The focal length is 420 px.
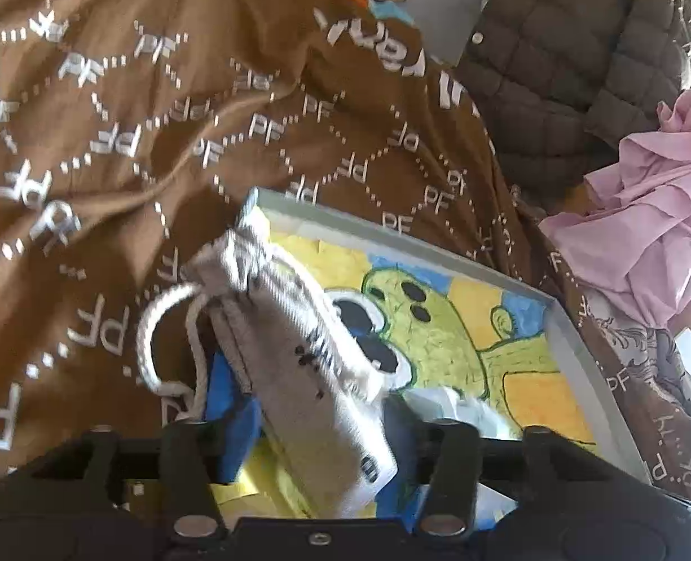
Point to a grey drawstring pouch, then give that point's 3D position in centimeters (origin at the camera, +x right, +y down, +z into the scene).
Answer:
(310, 383), at (-1.5, 4.3, 17.5)

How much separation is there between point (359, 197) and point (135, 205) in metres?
0.226

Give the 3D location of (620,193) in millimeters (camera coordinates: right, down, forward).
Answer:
(382, -124, 485)

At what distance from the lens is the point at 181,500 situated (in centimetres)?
6.1

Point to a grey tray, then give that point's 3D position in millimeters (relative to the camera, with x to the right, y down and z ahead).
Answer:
[428,247], at (75, -29, 372)

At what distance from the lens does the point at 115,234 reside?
20.8cm

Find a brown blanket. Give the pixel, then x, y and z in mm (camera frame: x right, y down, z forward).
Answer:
[90, 140], at (-166, -95, 231)

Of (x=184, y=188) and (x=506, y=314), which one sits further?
(x=506, y=314)

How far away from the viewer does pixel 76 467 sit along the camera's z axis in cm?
7.2

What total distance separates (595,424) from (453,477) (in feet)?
1.183

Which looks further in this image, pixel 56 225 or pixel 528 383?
pixel 528 383

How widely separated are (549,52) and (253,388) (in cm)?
75.5

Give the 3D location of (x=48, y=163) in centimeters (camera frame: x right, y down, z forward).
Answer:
(-17.7, -7.4, 20.1)

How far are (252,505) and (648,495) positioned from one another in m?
0.125

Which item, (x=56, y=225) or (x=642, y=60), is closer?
(x=56, y=225)

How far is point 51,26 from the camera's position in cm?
22.8

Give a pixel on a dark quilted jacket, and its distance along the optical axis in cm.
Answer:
[570, 39], 58.5 cm

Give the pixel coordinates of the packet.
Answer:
(457, 405)

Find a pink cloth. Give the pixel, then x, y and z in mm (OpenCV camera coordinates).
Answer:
(665,219), at (429, -87, 440)

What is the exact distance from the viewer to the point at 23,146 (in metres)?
0.191

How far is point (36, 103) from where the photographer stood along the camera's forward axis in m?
0.205

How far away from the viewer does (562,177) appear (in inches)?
25.07

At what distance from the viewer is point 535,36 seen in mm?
620
